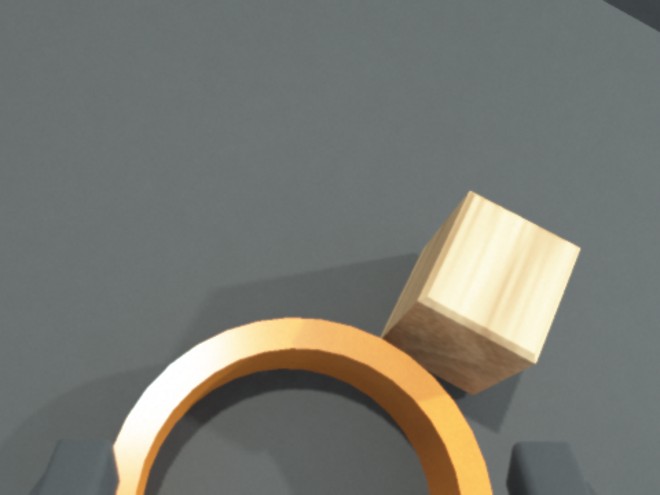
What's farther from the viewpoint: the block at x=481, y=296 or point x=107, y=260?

Point x=107, y=260 is the farther one.

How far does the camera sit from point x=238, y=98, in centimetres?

About 23.3 cm from the camera.

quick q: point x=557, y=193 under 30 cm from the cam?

yes

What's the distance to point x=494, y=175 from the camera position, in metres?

Roughly 0.239 m.

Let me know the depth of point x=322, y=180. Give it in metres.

It's 0.227 m away.

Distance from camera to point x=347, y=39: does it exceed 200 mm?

yes

